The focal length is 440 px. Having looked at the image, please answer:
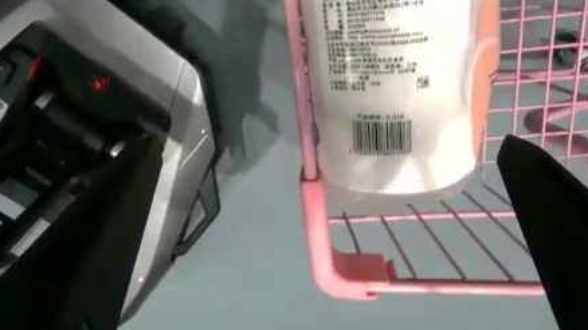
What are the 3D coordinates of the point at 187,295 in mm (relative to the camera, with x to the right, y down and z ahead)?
(-293, 358, 1210)

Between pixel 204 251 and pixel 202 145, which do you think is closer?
pixel 202 145

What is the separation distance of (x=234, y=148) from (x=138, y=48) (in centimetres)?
36.0

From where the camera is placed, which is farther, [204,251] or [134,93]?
[204,251]

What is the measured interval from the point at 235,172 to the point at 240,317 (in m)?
0.460

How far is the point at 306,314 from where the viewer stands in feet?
4.012

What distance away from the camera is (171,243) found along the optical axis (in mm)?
852

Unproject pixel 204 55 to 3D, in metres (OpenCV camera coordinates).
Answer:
(-0.183, -0.222, 0.908)

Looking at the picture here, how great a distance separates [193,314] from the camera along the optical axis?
1.242 m

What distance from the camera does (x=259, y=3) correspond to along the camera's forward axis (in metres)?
0.862

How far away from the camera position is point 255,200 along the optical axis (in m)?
1.061

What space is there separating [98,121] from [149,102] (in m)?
0.106

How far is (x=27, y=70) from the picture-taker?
73.2 centimetres

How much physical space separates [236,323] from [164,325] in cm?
21.0

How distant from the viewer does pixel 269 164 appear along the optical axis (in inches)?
39.97

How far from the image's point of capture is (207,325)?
1260mm

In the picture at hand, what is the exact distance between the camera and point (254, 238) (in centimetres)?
111.2

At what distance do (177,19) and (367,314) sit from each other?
88.4 centimetres

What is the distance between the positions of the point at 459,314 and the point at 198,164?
841 mm

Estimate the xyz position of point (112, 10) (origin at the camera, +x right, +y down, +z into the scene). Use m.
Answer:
(-0.272, -0.231, 0.664)

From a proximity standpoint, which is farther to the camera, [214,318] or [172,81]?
[214,318]
